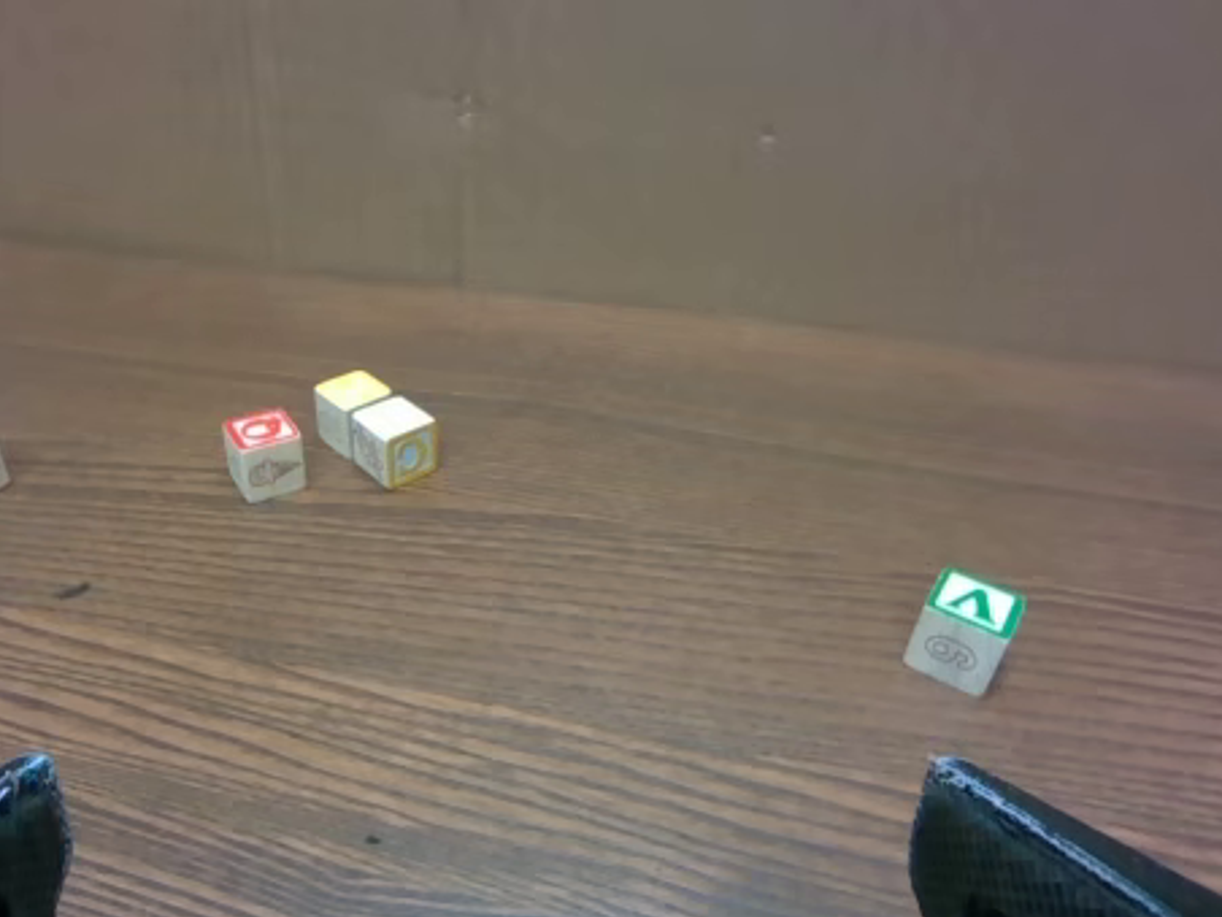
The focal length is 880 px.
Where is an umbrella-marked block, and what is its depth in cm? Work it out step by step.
Position in the image: (969, 618)
Edge pixels: (943, 679), (986, 583)
Apparent size = √((986 - 943)² + (679 - 583)²) = 105 px
Real size ≈ 3.9 cm
Depth = focal length × real size / apparent size = 880 × 3.9 / 105 = 32.7 cm
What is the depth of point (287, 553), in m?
0.383
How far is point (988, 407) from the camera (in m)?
0.495
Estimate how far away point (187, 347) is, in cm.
54.4
